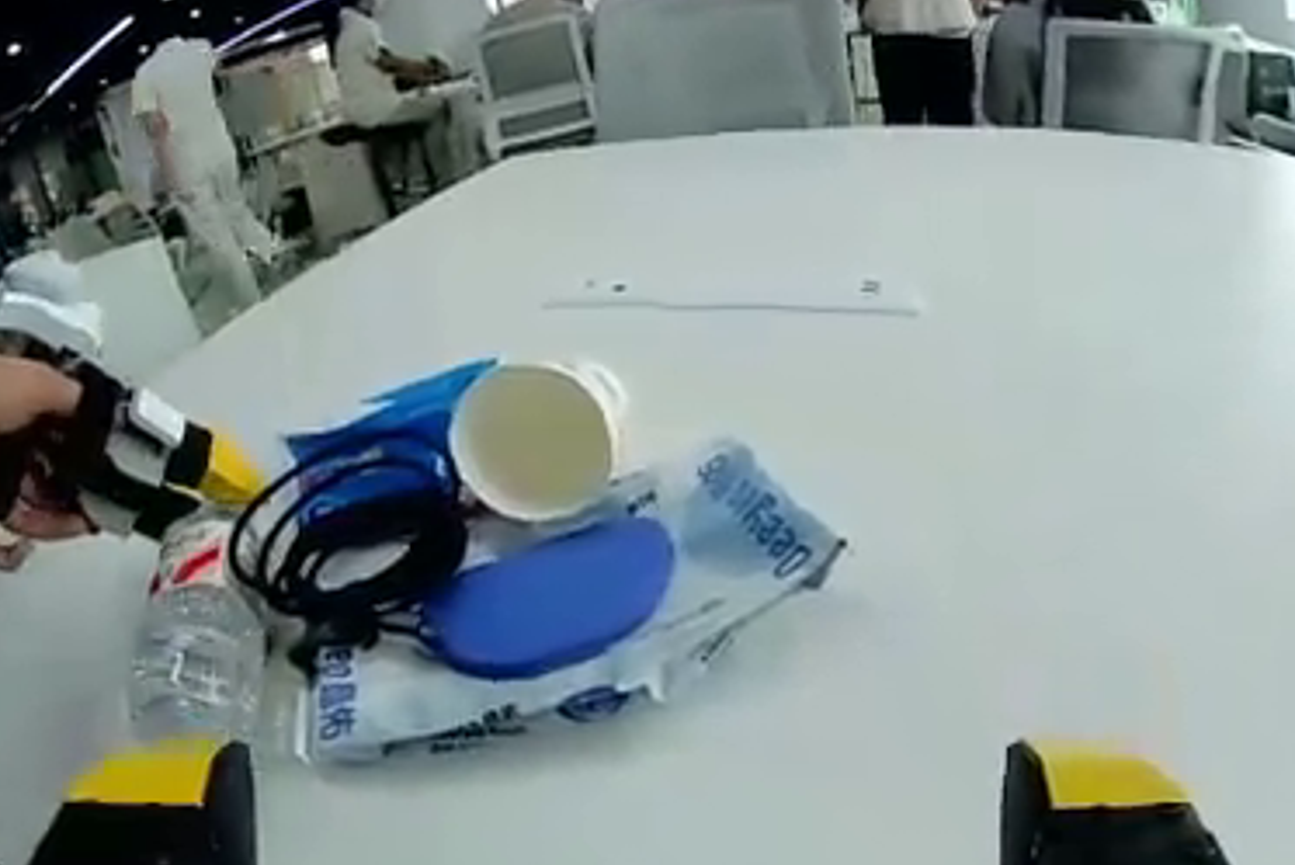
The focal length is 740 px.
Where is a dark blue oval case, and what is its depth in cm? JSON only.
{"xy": [550, 595], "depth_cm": 30.7}
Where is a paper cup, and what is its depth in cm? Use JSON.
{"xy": [536, 435], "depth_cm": 33.3}
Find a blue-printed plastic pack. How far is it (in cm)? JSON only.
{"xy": [744, 526], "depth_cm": 30.9}
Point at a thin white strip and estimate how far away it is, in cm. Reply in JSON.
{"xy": [741, 293], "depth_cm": 55.6}
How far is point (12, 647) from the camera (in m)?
0.35
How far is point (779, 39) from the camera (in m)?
1.16
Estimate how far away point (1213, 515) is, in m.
0.26
